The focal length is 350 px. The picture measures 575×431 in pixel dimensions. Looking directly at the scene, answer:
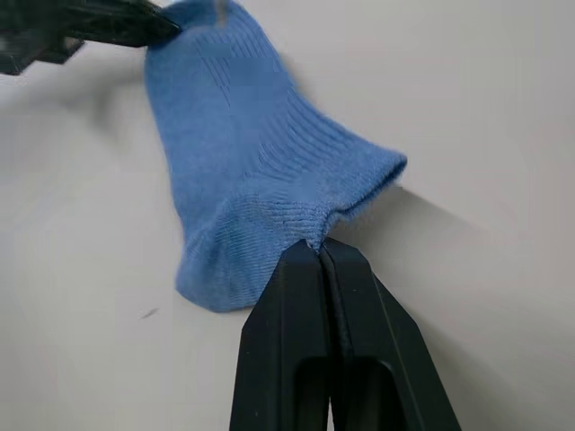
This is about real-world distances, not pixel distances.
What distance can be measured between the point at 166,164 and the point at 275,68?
74 millimetres

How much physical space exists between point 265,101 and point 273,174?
0.049 metres

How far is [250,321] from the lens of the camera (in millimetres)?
65

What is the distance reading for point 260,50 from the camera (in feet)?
0.601

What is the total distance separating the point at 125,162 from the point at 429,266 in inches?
6.50

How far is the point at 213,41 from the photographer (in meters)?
0.200

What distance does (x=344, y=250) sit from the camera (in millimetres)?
82

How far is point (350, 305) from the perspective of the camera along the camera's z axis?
0.215 ft

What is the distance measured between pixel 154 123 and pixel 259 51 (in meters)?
0.075

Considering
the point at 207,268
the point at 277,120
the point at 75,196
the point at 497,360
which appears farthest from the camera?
the point at 75,196

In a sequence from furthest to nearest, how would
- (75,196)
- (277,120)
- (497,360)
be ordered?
(75,196)
(277,120)
(497,360)

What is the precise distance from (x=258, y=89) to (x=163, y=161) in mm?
63

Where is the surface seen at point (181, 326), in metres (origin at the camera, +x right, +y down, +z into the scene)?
(-0.039, 0.042, 0.130)

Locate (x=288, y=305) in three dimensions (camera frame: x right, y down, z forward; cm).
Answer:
(0.0, 1.7, 6.5)

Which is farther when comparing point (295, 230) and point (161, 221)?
point (161, 221)

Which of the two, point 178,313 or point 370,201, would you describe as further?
point 178,313

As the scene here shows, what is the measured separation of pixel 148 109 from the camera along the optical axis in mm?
218

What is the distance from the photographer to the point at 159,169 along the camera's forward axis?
18.4 centimetres

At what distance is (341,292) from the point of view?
6.8 centimetres

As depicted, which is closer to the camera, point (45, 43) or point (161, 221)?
point (161, 221)

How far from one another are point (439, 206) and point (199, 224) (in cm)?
9.2

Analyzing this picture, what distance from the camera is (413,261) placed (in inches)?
4.68

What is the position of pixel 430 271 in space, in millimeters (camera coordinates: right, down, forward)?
(48, 19, 117)
